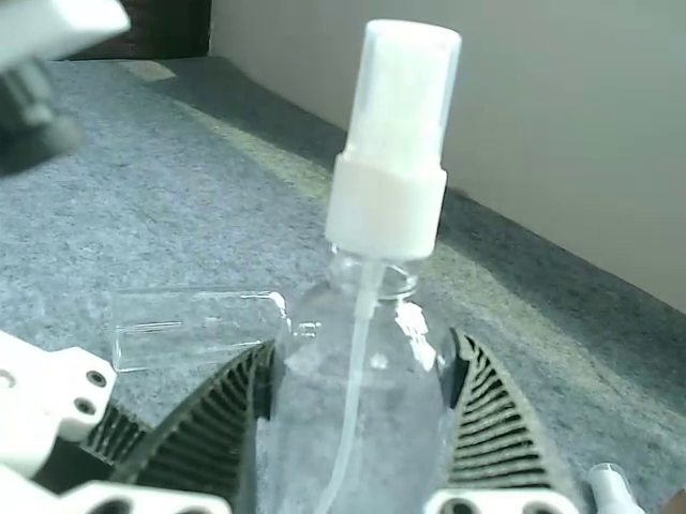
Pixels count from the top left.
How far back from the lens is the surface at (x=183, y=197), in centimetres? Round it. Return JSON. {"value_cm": 39}
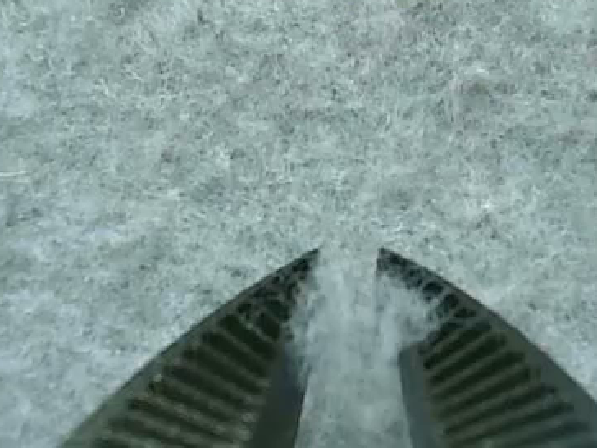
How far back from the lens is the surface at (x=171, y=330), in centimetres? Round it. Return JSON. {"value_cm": 14}
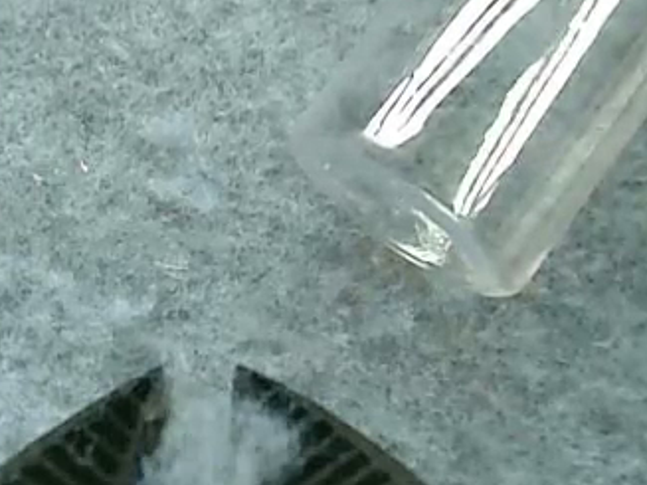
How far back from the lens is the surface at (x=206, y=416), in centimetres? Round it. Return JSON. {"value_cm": 15}
